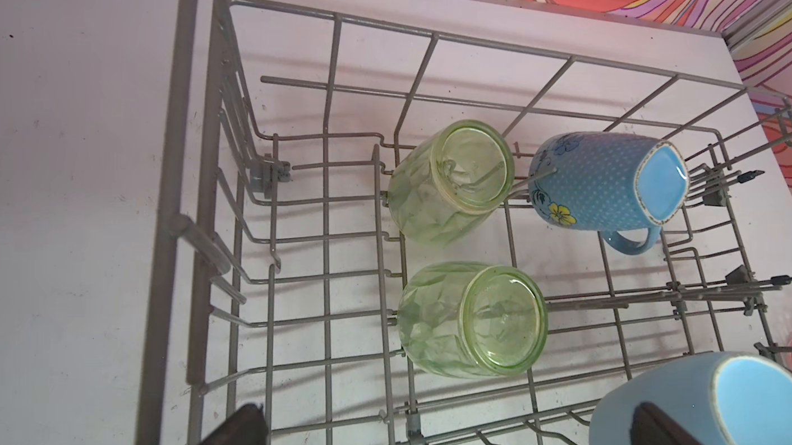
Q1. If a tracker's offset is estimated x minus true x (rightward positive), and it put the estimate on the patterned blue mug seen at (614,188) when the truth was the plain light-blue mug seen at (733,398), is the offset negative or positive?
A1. Negative.

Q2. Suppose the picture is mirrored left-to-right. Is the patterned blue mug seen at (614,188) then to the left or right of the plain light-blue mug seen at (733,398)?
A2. Right.

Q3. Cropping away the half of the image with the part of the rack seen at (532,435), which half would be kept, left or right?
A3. Left.

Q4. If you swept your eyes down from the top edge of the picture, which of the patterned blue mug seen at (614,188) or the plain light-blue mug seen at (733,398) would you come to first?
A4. The patterned blue mug.

